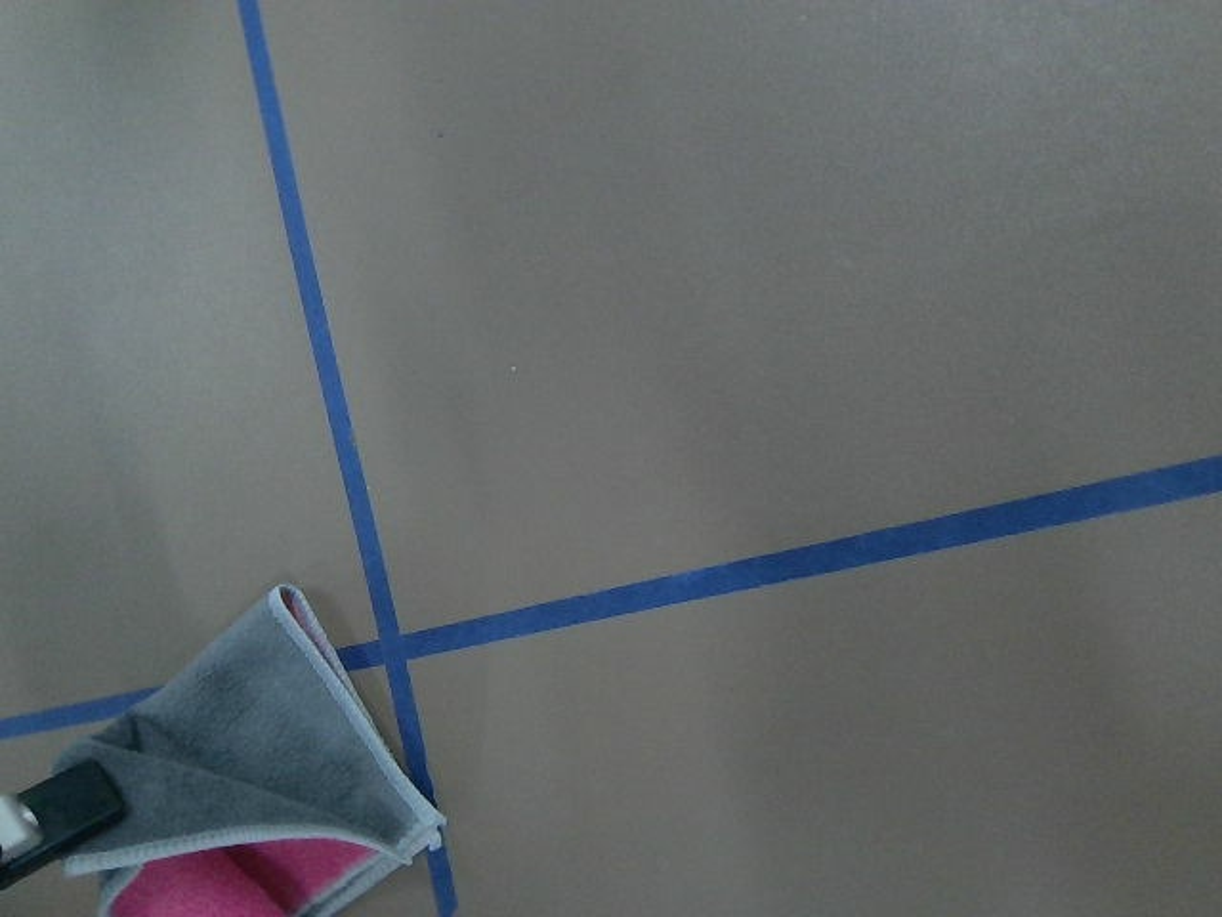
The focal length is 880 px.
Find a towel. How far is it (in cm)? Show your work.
Pixel: (273, 807)
Edge pixels: (102, 883), (365, 711)
Span in pixels = √((365 - 102)² + (883 - 711)²) = 314 px
Physical span ≈ 11.9 cm
Depth = focal length · physical span / span in pixels = 880 · 11.9 / 314 = 33.4 cm
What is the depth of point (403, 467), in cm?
34.7
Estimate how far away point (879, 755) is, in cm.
28.4
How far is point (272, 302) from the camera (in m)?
0.371
